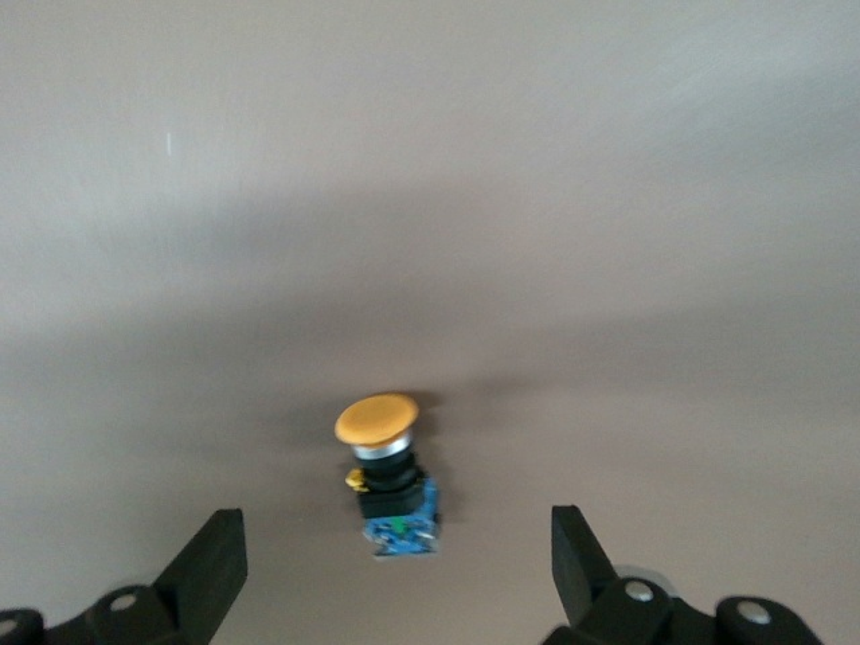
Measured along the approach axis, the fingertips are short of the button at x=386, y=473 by 0.08m.
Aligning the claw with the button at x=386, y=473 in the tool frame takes 0.01m left and 0.02m down.
